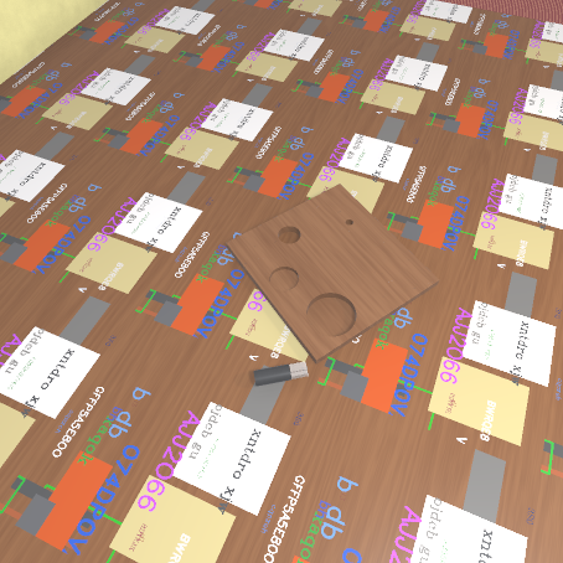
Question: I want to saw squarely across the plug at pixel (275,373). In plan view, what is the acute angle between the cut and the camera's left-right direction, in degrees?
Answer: 83

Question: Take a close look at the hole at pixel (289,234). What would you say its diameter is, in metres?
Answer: 0.024

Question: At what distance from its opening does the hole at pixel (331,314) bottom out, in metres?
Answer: 0.008

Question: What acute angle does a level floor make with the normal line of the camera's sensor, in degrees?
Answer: 56

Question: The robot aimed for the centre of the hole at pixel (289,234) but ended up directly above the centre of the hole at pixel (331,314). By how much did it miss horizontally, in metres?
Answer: 0.105

